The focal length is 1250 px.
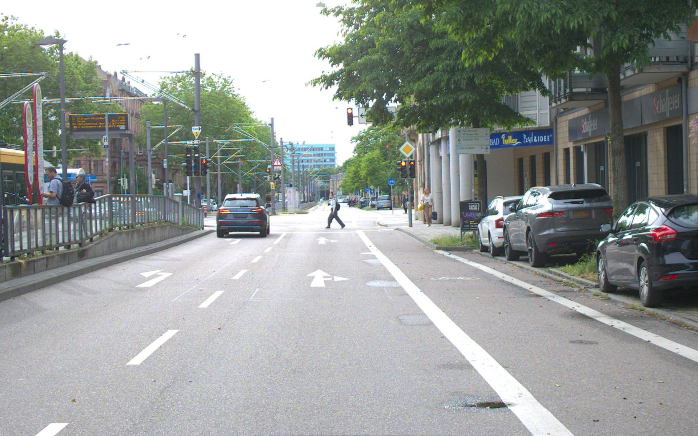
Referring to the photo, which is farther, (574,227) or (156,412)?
(574,227)

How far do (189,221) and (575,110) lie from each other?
1501cm

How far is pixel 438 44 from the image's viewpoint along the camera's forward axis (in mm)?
36081

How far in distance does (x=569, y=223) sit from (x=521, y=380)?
15.0 metres

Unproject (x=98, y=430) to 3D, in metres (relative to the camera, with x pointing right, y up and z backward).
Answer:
(-1.58, -1.37, -7.91)

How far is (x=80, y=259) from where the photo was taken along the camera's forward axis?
25415 mm

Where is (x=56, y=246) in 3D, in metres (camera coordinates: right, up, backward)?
(-5.57, -0.62, -23.88)

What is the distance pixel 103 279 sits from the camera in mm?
22519

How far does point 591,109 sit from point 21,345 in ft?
111

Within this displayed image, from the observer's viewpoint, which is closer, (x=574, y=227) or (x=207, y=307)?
(x=207, y=307)

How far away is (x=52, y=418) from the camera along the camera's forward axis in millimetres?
8280

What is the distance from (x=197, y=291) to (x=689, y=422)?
12.5 m

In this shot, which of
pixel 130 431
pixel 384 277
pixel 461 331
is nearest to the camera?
pixel 130 431

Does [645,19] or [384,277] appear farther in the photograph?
[384,277]

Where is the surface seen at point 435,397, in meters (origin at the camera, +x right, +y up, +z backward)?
(0.66, -1.37, -9.30)

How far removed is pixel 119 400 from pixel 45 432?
1.28m

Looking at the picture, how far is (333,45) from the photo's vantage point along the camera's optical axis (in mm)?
37043

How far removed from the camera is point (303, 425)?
8.10 metres

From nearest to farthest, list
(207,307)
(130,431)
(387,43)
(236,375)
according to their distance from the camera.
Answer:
(130,431) < (236,375) < (207,307) < (387,43)

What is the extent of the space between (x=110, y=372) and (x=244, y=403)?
6.52 feet

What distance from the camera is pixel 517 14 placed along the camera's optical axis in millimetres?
21405

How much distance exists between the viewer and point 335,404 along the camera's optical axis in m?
8.93

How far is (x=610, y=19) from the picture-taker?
20.0 m
